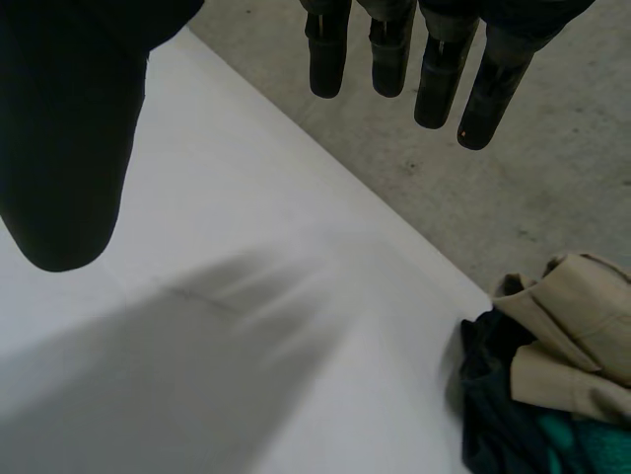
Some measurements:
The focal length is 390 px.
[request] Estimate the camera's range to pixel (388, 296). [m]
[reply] about 0.370 m
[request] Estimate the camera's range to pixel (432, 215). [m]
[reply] about 0.652 m
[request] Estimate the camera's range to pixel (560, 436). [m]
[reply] about 0.233 m
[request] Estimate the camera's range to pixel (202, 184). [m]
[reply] about 0.313 m
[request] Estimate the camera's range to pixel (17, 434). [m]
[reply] about 0.121 m
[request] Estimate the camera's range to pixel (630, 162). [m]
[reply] about 0.532 m
